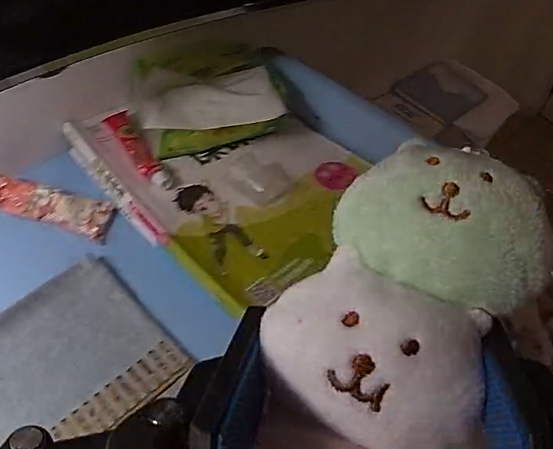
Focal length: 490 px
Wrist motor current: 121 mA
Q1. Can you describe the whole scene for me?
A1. Two plush toys with stitched faces, one white and one pale green, are in the foreground by a black gripper. Behind them is a light blue surface with a green and white book or pad showing a cartoon child, a red tube, a green packet of tissues or wipes and a pinkish wrapped item. A folded grey-blue cloth lies at the lower left.

Q2. Between point x=500, y=355 and the plush toy at x=383, y=361, how far is it in cm?
A2. 2.6 cm

Q3. Is point x=345, y=427 less than 20 cm out from the lens? Reply YES or NO.
A3. YES

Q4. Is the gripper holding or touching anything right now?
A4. Yes, a white plush toy with a stitched brown face is between the gripper's jaws.

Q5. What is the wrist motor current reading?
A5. The wrist motor current is 121 mA.

Q6. Answer this for the image: the plush toy at x=383, y=361 closer to the camera than the picture book at x=257, y=219? Reply YES or NO.
A6. YES

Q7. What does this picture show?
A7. It shows a gripper at a cluttered light blue surface, with two plush toys up close and assorted everyday items behind them.

